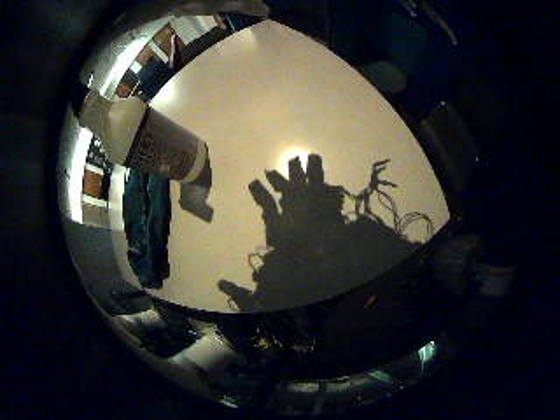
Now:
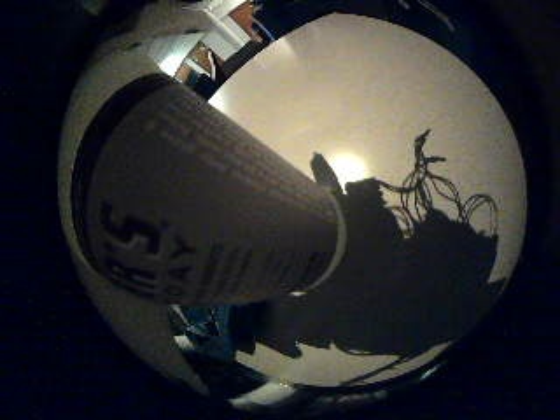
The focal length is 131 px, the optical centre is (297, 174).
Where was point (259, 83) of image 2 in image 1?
[192, 81]
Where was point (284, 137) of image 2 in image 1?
[191, 115]
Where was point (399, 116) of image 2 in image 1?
[238, 97]
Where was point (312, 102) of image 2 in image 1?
[207, 95]
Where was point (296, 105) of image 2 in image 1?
[201, 97]
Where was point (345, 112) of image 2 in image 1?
[217, 99]
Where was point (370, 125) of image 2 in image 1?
[223, 104]
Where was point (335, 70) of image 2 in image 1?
[226, 74]
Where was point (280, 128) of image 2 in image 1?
[191, 110]
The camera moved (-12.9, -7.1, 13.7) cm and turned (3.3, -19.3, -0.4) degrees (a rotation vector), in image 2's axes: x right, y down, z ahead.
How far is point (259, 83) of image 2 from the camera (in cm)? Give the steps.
Match in image 1: (192, 81)
Lens distortion: too large to triangulate
Depth ≈ 24.8 cm
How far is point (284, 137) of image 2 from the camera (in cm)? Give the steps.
Match in image 1: (191, 115)
Lens distortion: too large to triangulate
Depth ≈ 15.8 cm
